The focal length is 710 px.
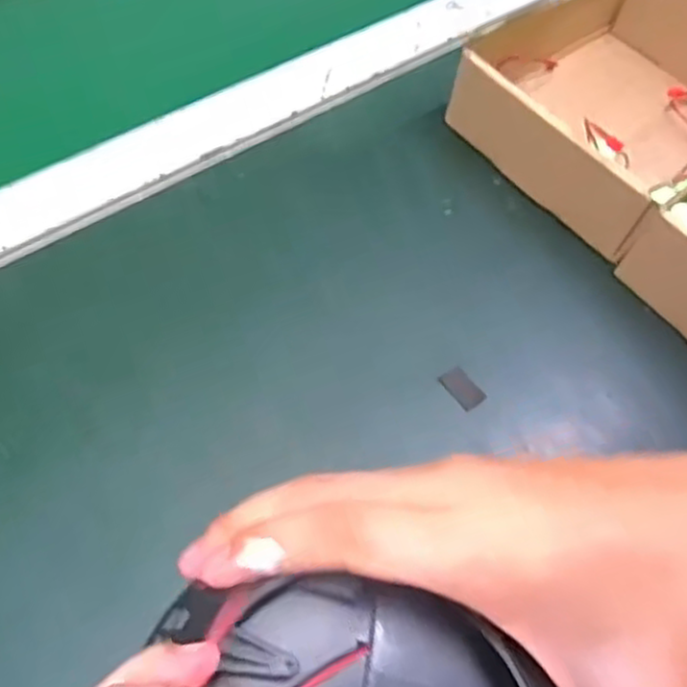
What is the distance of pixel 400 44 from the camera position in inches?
17.92

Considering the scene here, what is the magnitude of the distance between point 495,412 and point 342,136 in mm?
179

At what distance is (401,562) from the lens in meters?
0.201

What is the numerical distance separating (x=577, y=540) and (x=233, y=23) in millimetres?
843

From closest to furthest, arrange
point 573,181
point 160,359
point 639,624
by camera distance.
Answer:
1. point 639,624
2. point 160,359
3. point 573,181

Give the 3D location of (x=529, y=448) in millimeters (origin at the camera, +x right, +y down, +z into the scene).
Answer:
(81, 43, 337)

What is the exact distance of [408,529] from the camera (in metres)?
0.204

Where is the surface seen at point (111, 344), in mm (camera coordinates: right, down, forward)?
(-111, -1, 334)

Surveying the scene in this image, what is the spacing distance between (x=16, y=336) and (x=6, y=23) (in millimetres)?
614

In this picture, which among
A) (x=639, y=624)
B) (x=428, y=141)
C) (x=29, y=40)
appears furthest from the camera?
(x=29, y=40)

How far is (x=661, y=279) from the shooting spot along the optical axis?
36.3cm

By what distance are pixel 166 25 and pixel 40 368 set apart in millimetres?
670

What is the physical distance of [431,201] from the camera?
0.389m

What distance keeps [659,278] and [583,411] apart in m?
0.079

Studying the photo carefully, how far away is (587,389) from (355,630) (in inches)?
7.19

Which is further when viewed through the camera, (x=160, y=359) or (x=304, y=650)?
(x=160, y=359)

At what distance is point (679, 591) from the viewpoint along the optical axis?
207 mm

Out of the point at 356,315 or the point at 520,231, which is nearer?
the point at 356,315

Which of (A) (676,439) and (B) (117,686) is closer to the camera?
(B) (117,686)

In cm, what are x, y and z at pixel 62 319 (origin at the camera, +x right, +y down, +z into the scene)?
(-13.7, -1.3, 33.6)

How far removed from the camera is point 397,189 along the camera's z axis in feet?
1.269

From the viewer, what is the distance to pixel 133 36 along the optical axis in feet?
2.734

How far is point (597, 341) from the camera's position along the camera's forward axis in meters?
0.369
